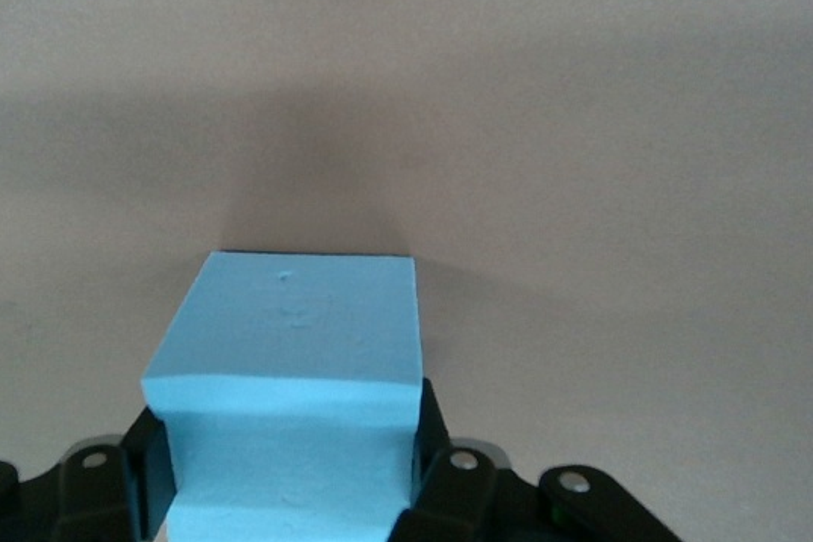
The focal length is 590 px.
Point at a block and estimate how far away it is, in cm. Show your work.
Location: (283, 380)
Edge pixels: (152, 407), (418, 407)
Span in pixels = 418 - 152 = 266 px
Physical span ≈ 5.7 cm
Depth = focal length × physical span / span in pixels = 590 × 5.7 / 266 = 12.6 cm
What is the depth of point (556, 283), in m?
0.171
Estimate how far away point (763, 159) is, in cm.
15.3
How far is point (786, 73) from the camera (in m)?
0.145
